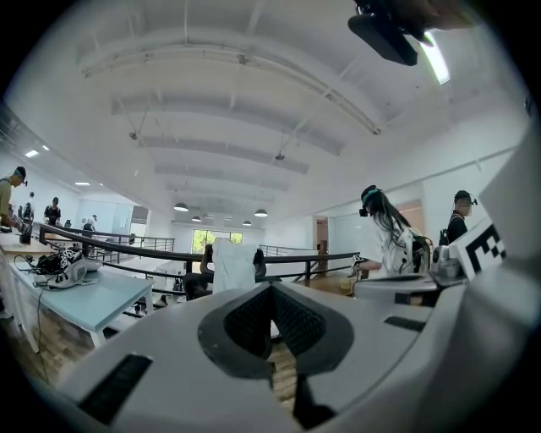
Which one is farther, camera-wise: the white garment at (235, 264) or the black office chair at (195, 284)?
The black office chair
Estimate how far from the lens pixel (174, 133) is.
2.52 m
What is the distance between the camera and pixel (347, 108)?
1.64 m
